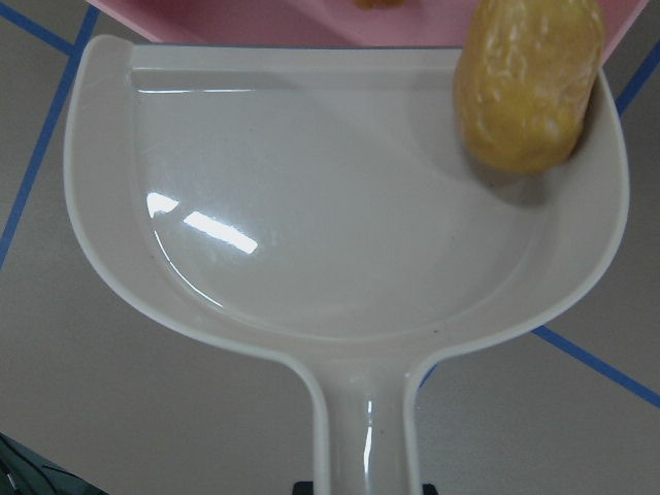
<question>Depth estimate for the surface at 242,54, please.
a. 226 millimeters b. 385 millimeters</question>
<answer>a</answer>
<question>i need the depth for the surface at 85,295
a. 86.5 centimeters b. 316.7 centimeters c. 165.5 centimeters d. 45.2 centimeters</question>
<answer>d</answer>
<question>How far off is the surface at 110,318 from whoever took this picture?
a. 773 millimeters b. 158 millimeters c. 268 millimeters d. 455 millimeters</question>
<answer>d</answer>
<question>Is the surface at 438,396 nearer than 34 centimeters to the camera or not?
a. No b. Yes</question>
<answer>a</answer>
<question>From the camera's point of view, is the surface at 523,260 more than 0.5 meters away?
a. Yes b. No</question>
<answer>b</answer>
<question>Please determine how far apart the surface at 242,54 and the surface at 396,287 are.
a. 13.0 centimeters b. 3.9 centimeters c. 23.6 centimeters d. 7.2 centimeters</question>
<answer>a</answer>
